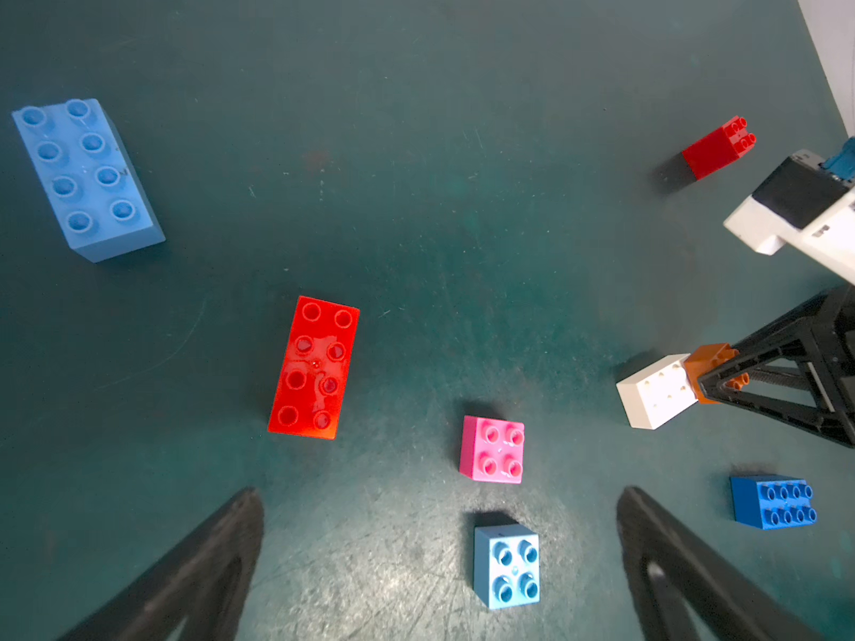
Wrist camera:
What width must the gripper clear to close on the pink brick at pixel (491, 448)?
3.5 centimeters
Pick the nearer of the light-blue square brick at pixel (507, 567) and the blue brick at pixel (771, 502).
the light-blue square brick
